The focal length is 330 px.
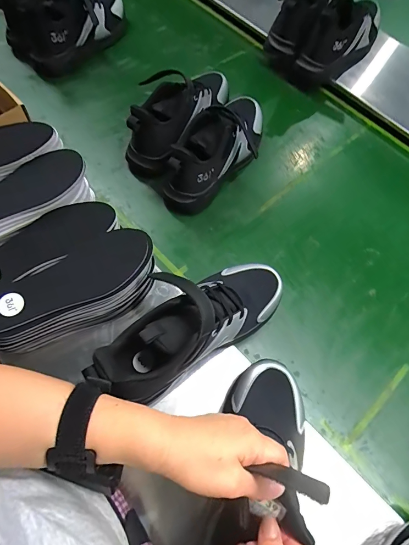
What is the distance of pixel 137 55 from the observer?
70.1 cm

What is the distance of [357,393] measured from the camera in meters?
0.461

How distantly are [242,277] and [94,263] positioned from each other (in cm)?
19.5

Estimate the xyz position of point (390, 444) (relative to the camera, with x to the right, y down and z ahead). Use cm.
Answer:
(25.0, 23.3, 43.9)

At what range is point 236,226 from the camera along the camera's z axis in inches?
21.99

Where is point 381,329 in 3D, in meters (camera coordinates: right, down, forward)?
(0.274, 0.088, 0.503)

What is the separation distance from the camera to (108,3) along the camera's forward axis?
0.753 m

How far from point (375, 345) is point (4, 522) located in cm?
48.5

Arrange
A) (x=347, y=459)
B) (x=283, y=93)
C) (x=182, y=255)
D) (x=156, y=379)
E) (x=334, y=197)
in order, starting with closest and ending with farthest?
1. (x=156, y=379)
2. (x=347, y=459)
3. (x=182, y=255)
4. (x=334, y=197)
5. (x=283, y=93)

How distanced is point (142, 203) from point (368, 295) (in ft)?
1.347

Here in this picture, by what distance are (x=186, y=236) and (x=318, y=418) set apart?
338mm

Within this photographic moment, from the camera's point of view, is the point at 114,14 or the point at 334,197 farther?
the point at 114,14

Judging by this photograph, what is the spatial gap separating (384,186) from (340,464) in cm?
49.6

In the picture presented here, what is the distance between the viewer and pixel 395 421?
0.448 metres

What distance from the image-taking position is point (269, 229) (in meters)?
0.566

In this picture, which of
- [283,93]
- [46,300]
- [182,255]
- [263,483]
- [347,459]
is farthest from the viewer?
[283,93]

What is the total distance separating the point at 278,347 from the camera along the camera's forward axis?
48.2cm

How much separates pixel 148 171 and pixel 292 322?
1.160 feet

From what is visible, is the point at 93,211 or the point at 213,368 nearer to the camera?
the point at 93,211

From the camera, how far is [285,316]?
1.641 ft

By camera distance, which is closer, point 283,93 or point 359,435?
point 359,435

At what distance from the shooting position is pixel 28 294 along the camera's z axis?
1.251ft

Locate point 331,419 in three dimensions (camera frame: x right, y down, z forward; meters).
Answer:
(0.174, 0.201, 0.445)
